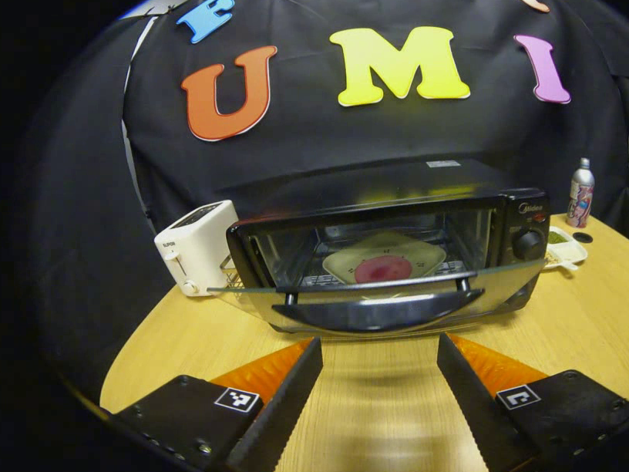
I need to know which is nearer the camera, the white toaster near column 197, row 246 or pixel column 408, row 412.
Pixel column 408, row 412.
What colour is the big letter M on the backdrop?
The letter M is yellow.
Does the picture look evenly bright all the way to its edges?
No, the left edge and corners fall into darkness while the middle is well lit.
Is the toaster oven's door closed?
No, the door is hanging open.
